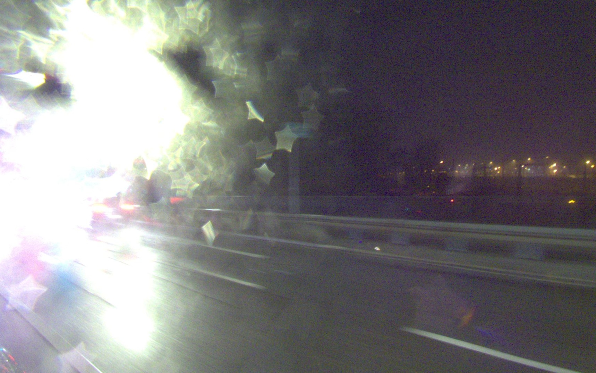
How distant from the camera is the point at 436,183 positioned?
202 feet

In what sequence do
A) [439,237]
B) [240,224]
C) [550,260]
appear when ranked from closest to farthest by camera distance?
[550,260]
[439,237]
[240,224]

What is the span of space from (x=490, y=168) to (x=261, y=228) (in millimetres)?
31995

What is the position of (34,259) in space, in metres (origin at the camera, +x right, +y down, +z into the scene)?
(-6.11, 1.65, 7.73)

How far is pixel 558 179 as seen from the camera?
2066 cm

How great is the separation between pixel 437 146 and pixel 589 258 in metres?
64.8

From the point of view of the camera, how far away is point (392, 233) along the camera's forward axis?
9.95 metres

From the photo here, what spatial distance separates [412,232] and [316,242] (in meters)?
2.56

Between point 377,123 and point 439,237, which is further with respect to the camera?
point 377,123

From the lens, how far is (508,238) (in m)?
6.90

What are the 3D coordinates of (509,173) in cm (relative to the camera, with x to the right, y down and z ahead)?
(2173, -134, 3685)

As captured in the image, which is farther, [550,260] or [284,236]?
[284,236]

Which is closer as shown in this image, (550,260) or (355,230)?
(550,260)

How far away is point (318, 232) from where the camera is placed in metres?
10.2

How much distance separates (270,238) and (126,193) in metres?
32.8

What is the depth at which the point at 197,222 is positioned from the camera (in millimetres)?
15061

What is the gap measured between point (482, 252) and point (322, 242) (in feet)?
12.5

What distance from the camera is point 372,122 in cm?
5223

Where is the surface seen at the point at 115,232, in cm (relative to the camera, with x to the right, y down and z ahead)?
(-745, 183, 1379)

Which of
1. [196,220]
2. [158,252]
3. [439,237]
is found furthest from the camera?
[158,252]

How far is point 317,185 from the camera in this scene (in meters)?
18.5

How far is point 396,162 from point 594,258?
47.6m

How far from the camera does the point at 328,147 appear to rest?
19202 mm
